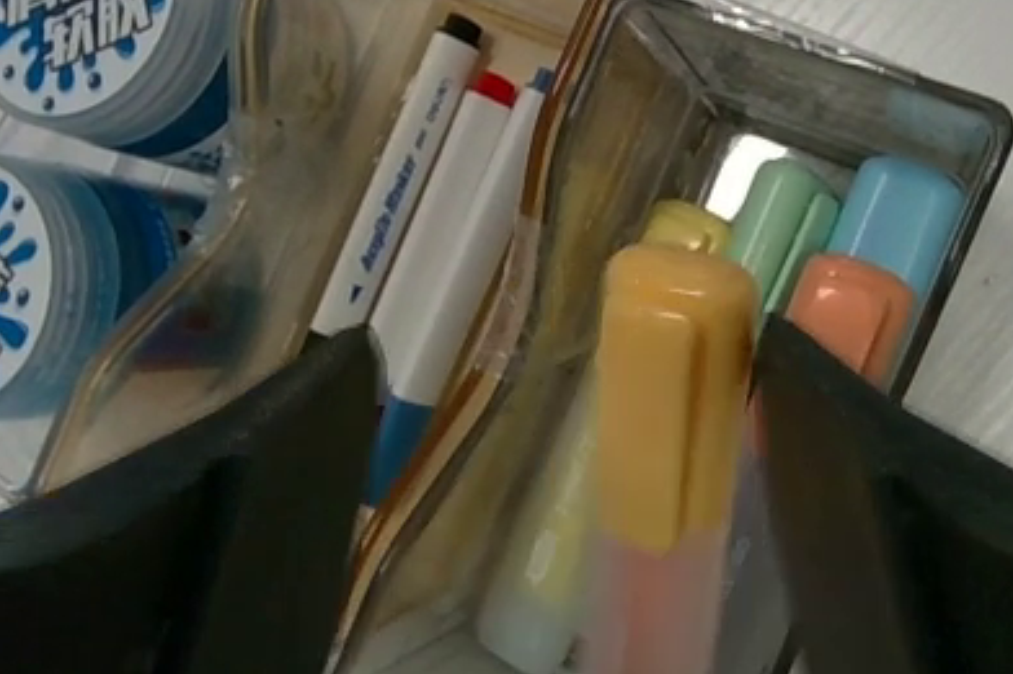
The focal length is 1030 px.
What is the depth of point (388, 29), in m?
0.26
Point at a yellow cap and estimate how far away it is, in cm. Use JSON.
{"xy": [680, 223], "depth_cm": 24.0}
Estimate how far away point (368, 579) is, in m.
0.21
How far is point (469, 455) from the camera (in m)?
0.23
